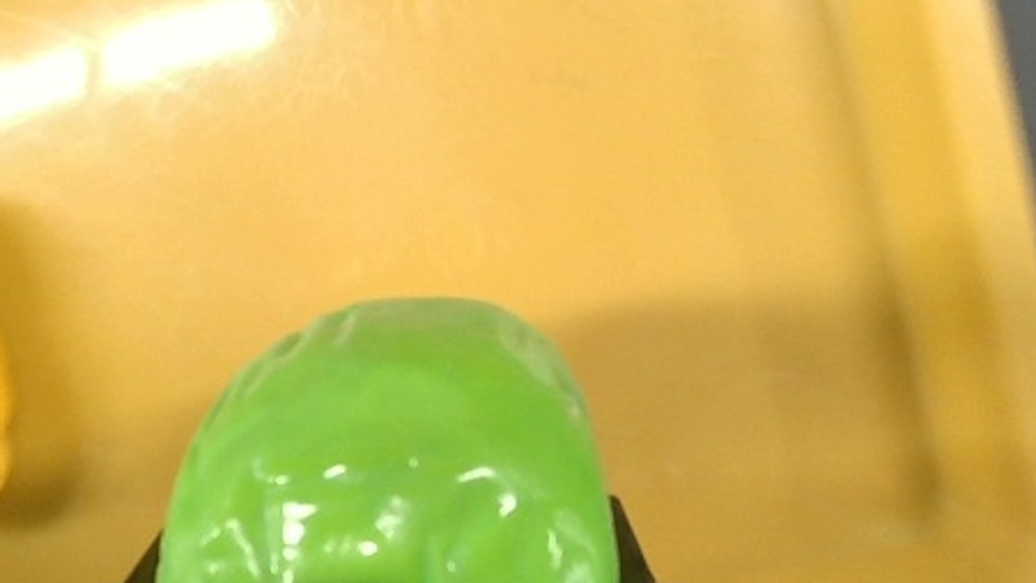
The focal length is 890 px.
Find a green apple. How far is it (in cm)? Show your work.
Position in the image: (384, 526)
Edge pixels: (161, 540), (616, 540)
Apparent size = 616 - 161 = 455 px
Actual size ≈ 5.8 cm
Distance = focal length · actual size / apparent size = 890 · 5.8 / 455 = 11.3 cm
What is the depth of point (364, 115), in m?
0.23
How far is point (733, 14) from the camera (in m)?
0.23
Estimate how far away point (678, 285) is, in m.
0.23
